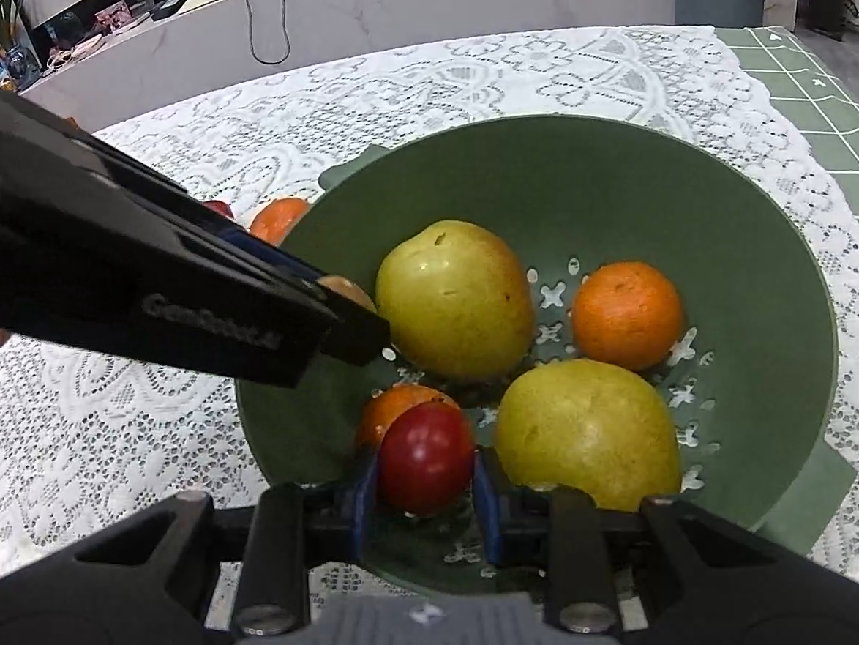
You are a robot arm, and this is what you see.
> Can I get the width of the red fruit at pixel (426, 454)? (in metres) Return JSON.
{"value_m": 0.025}
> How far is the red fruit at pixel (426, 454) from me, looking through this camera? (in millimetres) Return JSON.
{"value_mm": 139}
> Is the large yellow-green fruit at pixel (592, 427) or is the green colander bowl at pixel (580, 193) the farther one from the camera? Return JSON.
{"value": "green colander bowl"}
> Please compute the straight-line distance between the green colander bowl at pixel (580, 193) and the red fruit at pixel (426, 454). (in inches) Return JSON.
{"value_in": 6.1}
